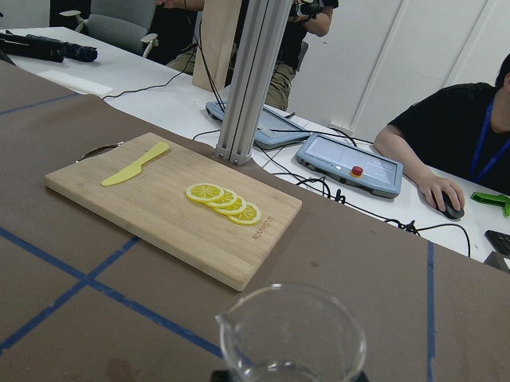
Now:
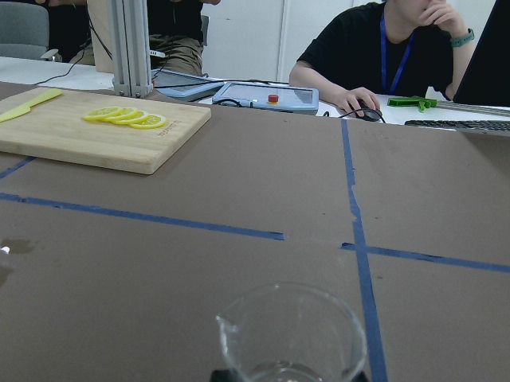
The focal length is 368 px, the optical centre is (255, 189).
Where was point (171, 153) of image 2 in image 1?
[261, 263]
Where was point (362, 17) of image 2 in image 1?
[470, 97]
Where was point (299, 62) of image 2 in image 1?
[389, 126]
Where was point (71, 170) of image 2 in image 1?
[170, 266]
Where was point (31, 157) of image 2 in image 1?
[136, 238]
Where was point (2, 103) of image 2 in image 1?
[116, 153]
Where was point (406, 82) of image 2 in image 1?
[497, 173]
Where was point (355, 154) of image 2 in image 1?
[439, 306]
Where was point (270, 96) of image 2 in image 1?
[355, 168]
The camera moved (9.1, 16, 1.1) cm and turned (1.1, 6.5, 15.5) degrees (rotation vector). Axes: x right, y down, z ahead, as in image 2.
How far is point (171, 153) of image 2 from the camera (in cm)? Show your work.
Match in image 1: (261, 263)
Lens distortion: small
Without the rotation = (261, 263) rotated by (-1.1, -6.5, -15.5) degrees = (240, 272)
Shift in y = 272 - 153 = 119 px
Pixels from centre = 272 - 189 = 83 px
Depth = (focal length * move down - pixels from centre * move ahead) / shift = (368 * 16 - 83 * 1.1) / 119 = (5888 - 91.3) / 119 = 5796.7 / 119 = 48.7 cm
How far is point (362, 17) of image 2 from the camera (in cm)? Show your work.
Match in image 1: (470, 97)
Lens distortion: small
Without the rotation = (470, 97) rotated by (-1.1, -6.5, -15.5) degrees = (388, 64)
Shift in y = 64 - 17 = 47 px
Pixels from centre = 64 - 189 = -125 px
Depth = (focal length * move down - pixels from centre * move ahead) / shift = (368 * 16 - (-125) * 1.1) / 47 = (5888 - (-137.5)) / 47 = 6025.5 / 47 = 128.2 cm
